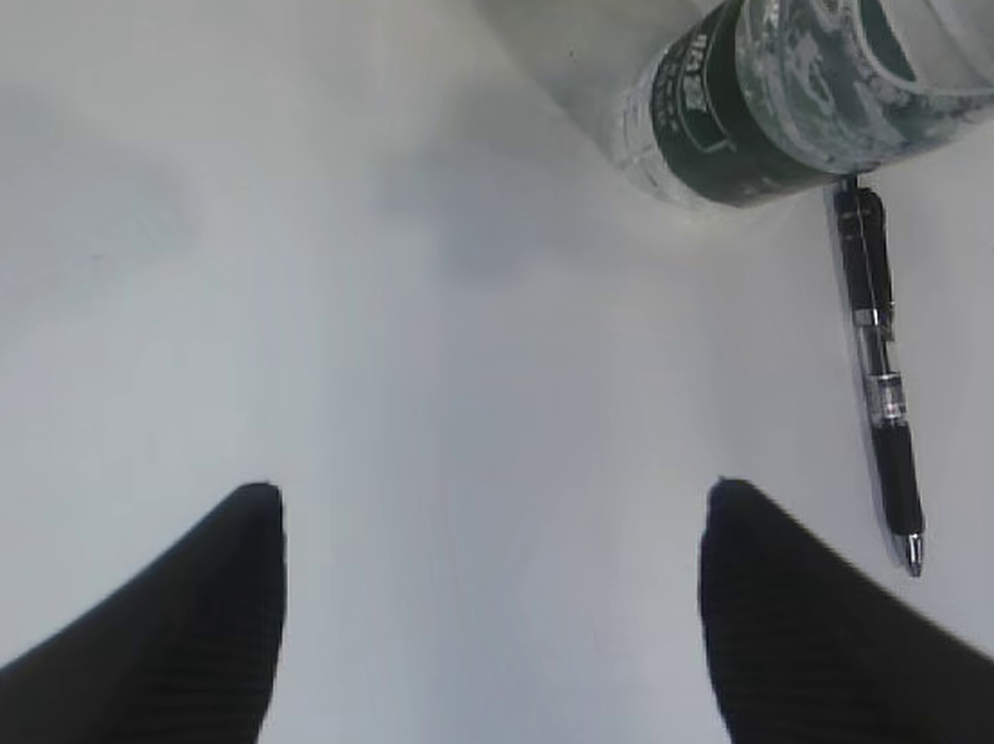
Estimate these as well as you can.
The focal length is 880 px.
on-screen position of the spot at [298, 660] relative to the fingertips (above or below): below
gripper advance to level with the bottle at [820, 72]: 3.6 in
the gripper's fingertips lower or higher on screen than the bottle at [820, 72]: lower
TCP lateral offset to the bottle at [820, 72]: 2.7 in to the right
